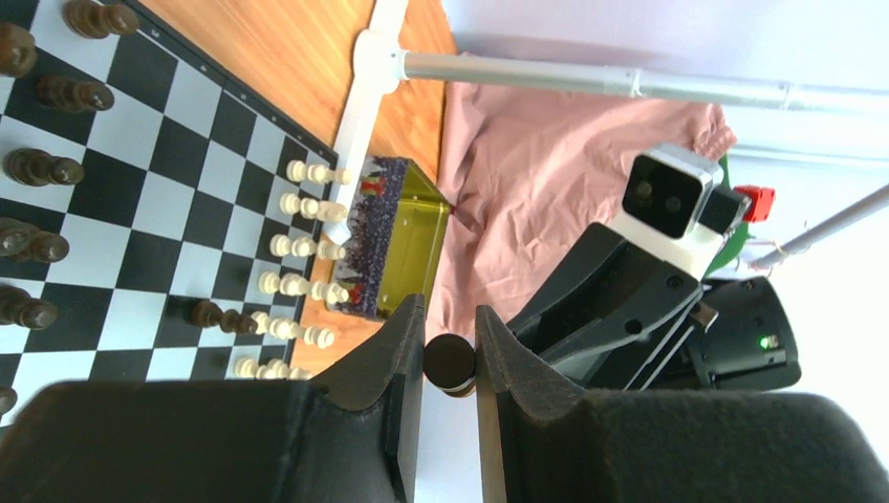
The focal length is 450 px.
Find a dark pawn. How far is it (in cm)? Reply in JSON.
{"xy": [35, 168], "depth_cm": 17.7}
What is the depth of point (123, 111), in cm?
21.8
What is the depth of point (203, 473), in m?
0.03
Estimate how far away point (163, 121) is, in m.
0.24
